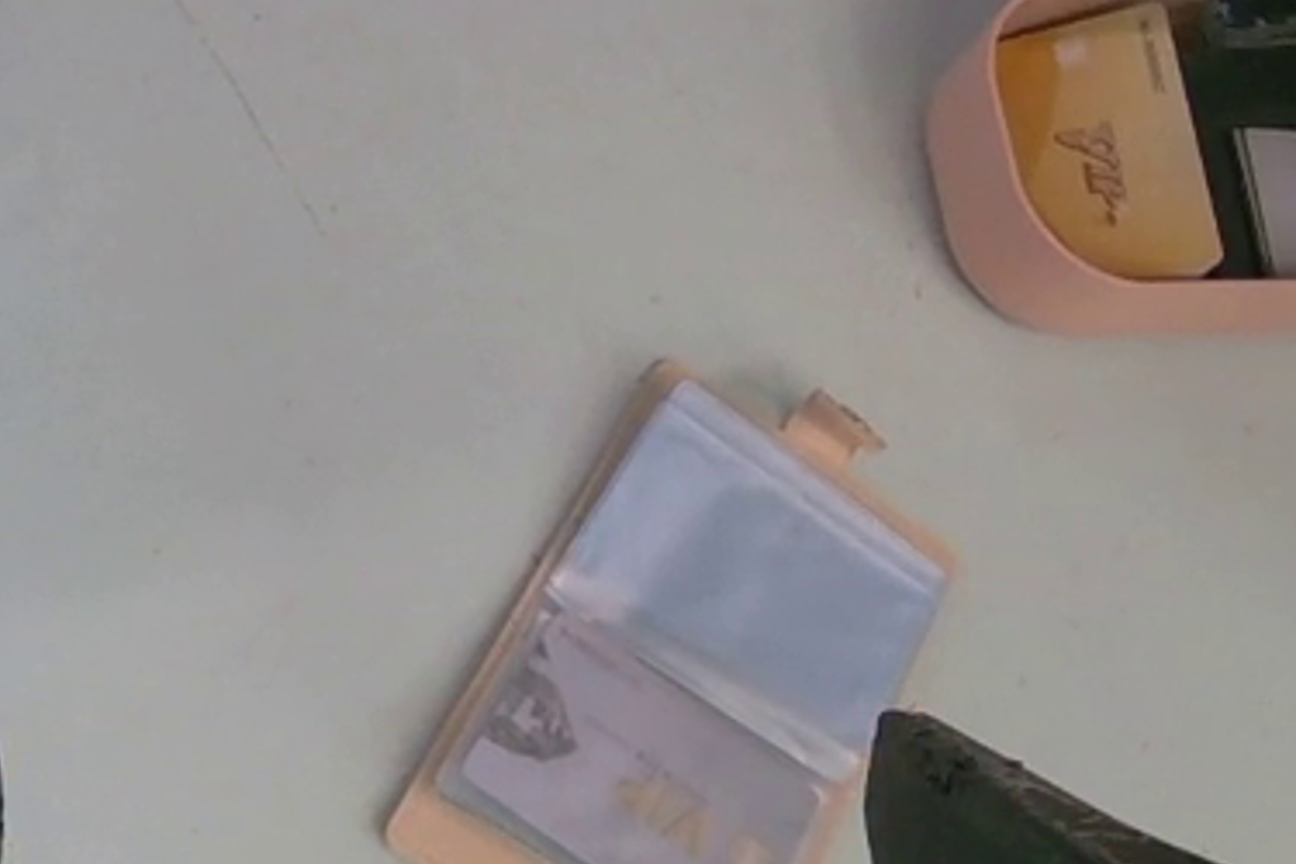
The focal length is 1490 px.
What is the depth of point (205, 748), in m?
0.363
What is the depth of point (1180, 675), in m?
0.439
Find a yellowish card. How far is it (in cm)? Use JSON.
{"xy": [1093, 95], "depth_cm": 45.2}
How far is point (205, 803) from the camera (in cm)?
35.9
